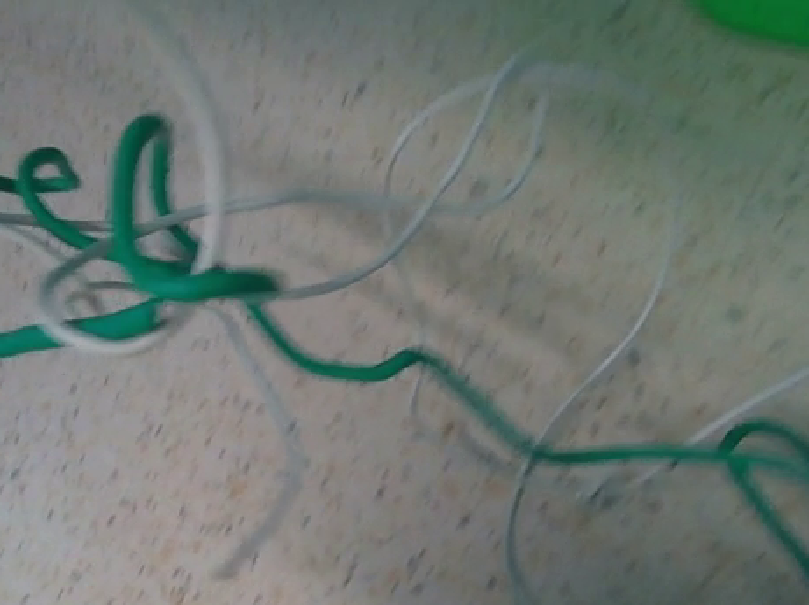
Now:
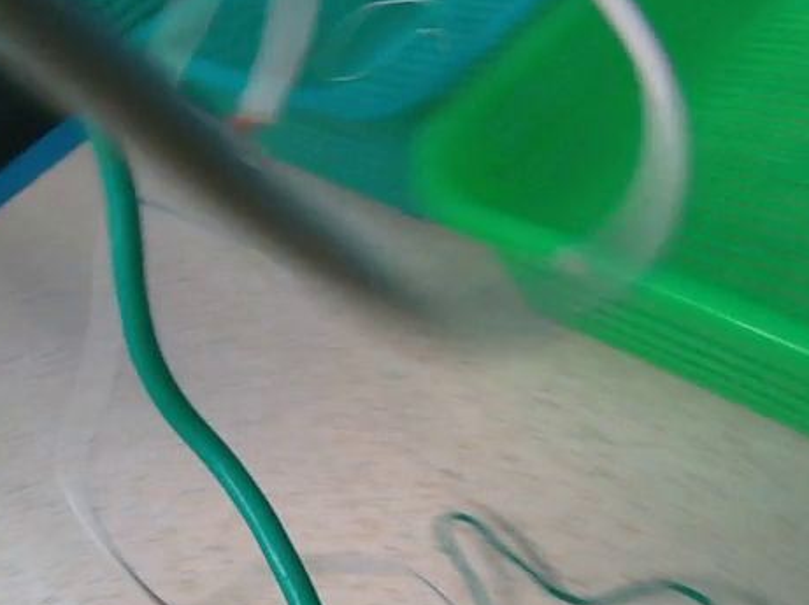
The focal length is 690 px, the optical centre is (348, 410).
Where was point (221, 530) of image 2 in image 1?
[224, 495]
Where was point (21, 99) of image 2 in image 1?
out of view
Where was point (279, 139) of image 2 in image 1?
out of view
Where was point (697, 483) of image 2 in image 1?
out of view
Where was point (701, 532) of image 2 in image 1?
out of view
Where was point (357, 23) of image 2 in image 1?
out of view
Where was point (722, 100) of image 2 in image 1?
out of view
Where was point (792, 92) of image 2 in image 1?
out of view
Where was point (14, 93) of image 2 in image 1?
out of view
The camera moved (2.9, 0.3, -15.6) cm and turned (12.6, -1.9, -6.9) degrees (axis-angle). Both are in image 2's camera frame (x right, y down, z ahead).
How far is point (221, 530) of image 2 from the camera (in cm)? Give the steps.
In image 1: (224, 495)
Lens distortion: small
Corrected for the turn = (224, 495) rotated by (-12.6, 1.9, 6.9) degrees = (223, 639)
Shift in y = 639 - 530 = 109 px
Pixels from centre = 639 - 410 = 229 px
Depth = (focal length × move down - pixels from centre × move ahead) / shift = (690 × 0.3 - 229 × (-15.6)) / 109 = (207 - (-3572.4)) / 109 = 3779.4 / 109 = 34.7 cm
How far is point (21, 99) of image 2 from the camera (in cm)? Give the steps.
In image 1: out of view, so can't triangulate
Estimated depth ≈ 68.3 cm
